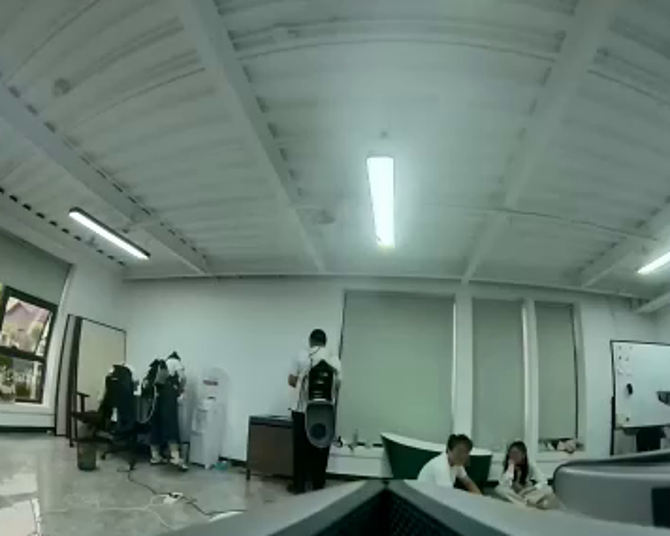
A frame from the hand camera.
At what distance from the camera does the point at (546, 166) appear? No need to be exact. 2.1 m
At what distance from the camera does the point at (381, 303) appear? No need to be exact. 4.3 m
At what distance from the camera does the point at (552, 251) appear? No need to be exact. 3.1 m
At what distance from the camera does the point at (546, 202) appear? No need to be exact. 2.5 m
